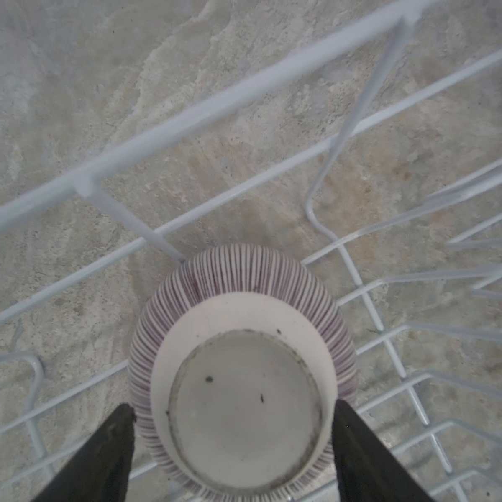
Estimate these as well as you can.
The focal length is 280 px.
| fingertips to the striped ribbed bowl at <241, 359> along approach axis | 1 cm |
